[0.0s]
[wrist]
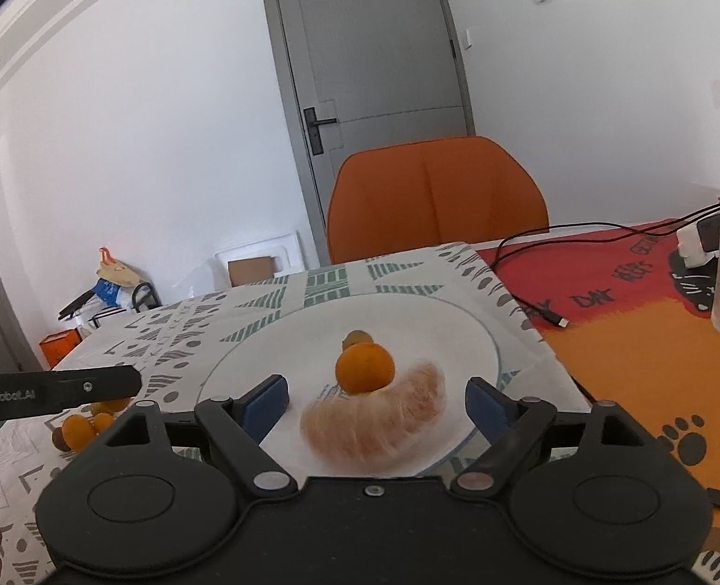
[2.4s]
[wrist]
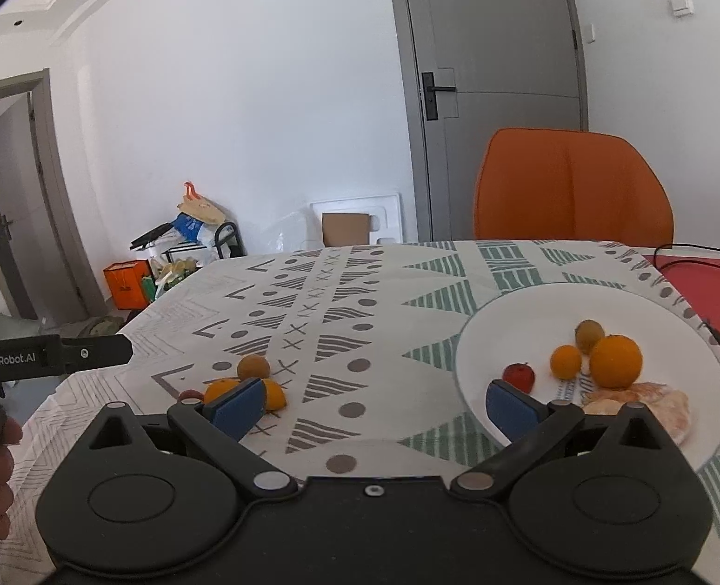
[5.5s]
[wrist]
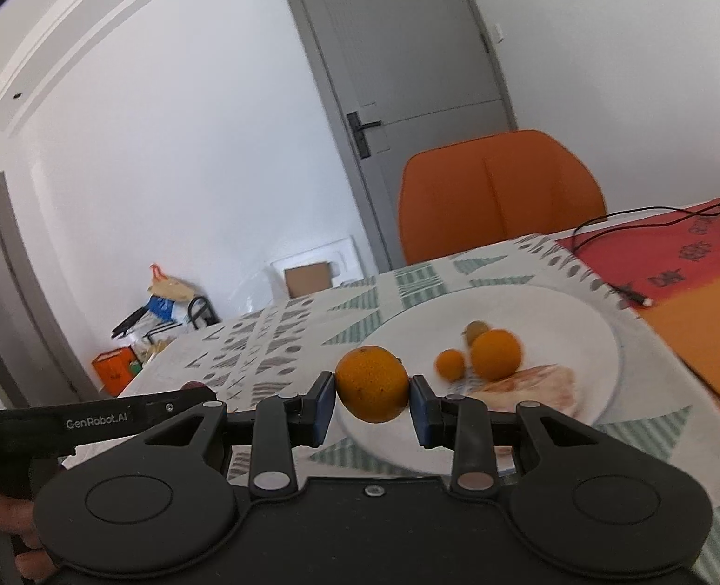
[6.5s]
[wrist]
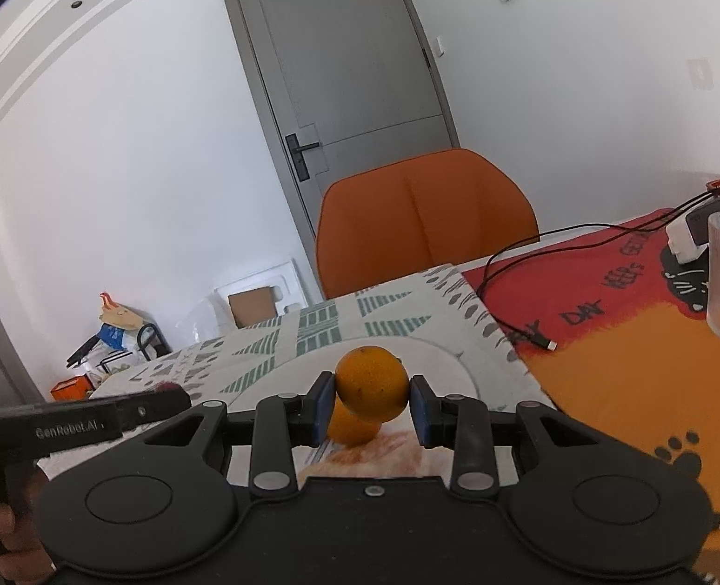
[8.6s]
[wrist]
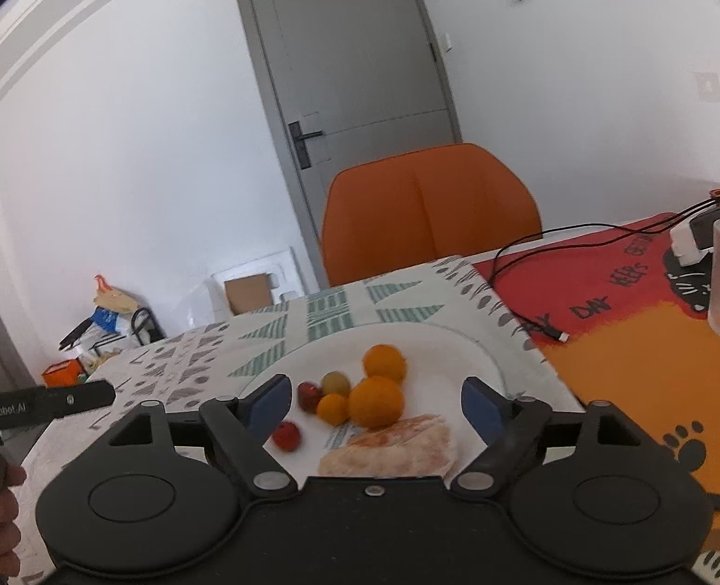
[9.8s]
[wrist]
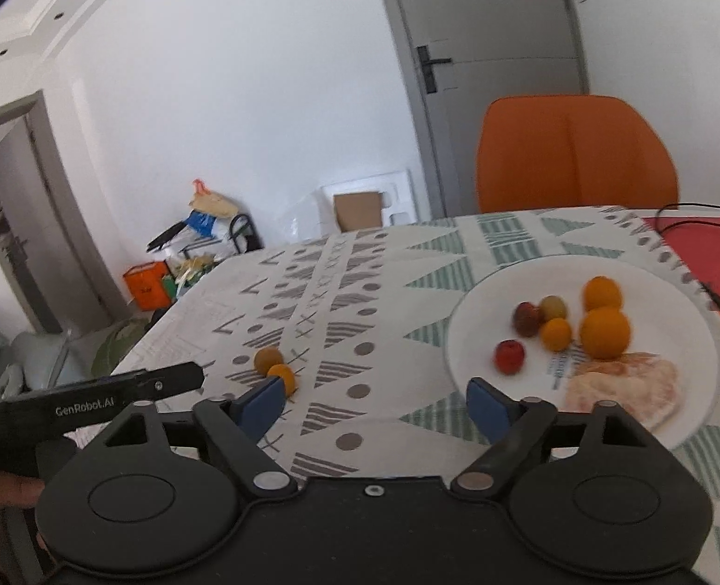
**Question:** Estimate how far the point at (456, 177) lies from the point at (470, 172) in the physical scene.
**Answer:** approximately 2.8 in

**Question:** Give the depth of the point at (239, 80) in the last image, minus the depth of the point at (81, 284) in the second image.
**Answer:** -24.0 in

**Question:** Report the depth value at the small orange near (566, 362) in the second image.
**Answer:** approximately 8.3 in

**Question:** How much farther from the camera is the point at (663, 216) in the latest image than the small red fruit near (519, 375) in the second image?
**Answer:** 6.1 in

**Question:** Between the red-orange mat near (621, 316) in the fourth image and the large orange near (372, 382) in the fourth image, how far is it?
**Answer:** approximately 11.4 in

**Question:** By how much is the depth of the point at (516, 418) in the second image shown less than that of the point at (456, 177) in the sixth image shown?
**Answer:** 57.6 in

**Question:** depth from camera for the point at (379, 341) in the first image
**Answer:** approximately 11.1 in

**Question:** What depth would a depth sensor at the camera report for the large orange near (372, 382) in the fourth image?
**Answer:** approximately 4.8 in

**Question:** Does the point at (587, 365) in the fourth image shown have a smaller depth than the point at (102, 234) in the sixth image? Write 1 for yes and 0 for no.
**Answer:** 1

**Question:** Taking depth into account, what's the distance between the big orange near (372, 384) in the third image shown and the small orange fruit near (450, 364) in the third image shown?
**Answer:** approximately 5.9 in

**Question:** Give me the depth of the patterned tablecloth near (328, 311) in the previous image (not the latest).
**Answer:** approximately 17.9 in

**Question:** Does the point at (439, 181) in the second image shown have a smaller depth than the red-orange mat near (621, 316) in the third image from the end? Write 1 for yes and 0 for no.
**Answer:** 0

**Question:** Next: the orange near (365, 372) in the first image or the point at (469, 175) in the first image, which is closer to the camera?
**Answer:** the orange near (365, 372) in the first image

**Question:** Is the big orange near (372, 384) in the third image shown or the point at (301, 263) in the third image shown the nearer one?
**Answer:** the big orange near (372, 384) in the third image shown

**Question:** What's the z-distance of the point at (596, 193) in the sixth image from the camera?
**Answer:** approximately 23.7 in

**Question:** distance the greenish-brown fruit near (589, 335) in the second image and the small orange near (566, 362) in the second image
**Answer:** approximately 1.5 in

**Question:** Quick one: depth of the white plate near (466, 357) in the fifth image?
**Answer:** approximately 9.6 in

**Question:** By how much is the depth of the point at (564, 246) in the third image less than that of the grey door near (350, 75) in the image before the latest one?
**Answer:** 38.5 in

